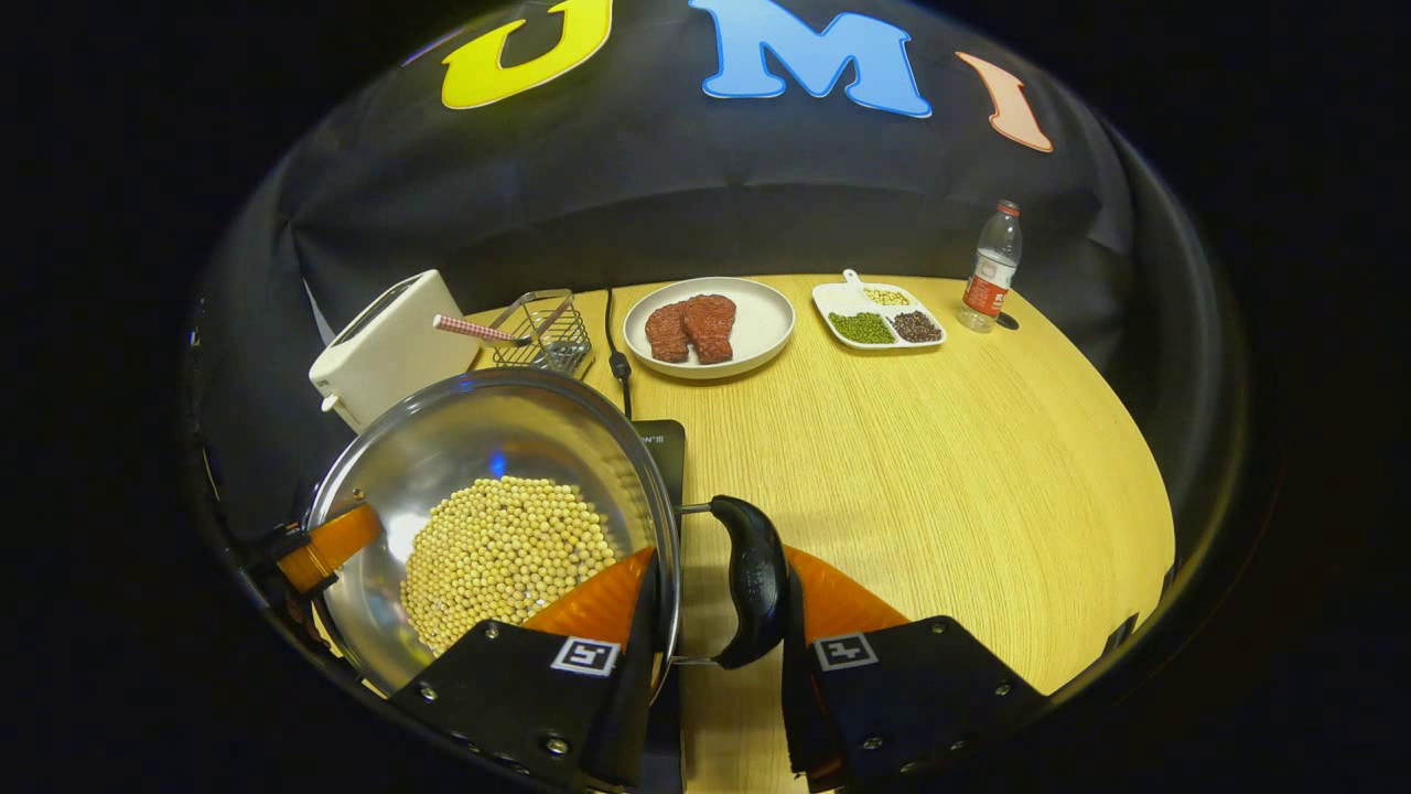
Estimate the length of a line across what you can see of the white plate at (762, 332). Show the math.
Real size: about 20.7 cm
Edge pixels: (623, 328), (793, 328)
Apparent size = 793 - 623 = 170 px
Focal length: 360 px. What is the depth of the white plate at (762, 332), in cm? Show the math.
Depth = focal length * real size / apparent size = 360 * 20.7 / 170 = 43.8 cm
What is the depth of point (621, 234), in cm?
47.1
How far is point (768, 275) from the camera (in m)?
0.538
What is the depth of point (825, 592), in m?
0.093
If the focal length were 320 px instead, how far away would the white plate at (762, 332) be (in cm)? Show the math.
Depth = focal length * real size / apparent size = 320 * 20.7 / 170 = 39.0 cm
